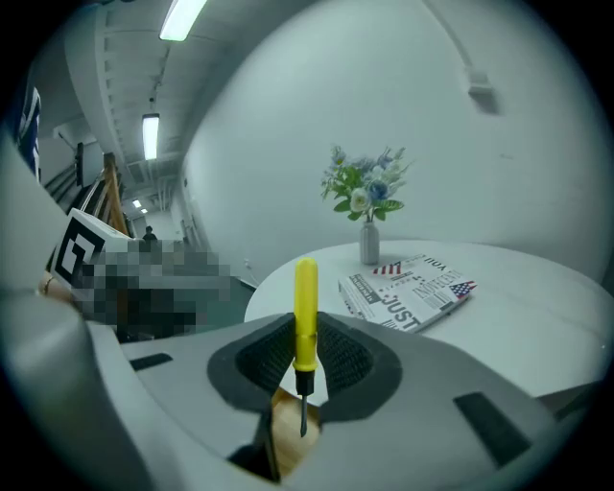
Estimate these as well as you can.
In this image, the depth of the yellow-handled screwdriver at [307, 321] is roughly 4.0 inches.
Looking through the camera, the surface at [314, 311] is about 4.1 inches away.
The surface at [181, 208] lies at a distance from the yellow-handled screwdriver at [307, 321] of about 167.1 inches.
The surface at [259, 274] lies at roughly 53.9 inches from the camera.
The depth at the surface at [433, 263] is 11.3 inches.
Relative to the camera, the surface at [383, 120] sits at a depth of 16.3 inches.
Of the surface at [332, 209] and the surface at [435, 204], the one sitting further away is the surface at [332, 209].
